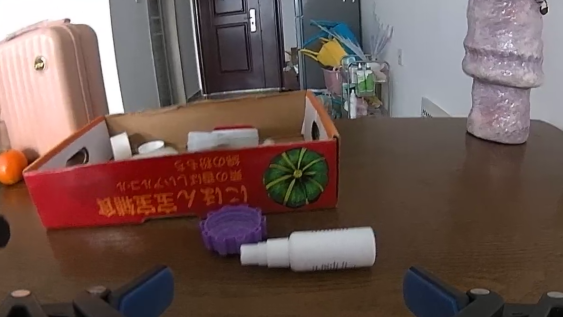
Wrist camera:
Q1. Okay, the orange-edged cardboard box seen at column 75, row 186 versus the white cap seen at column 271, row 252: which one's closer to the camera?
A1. the white cap

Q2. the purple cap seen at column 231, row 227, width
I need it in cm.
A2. 5 cm

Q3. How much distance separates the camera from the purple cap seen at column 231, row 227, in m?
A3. 0.28 m

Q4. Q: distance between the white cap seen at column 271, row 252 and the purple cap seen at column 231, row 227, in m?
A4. 0.05 m

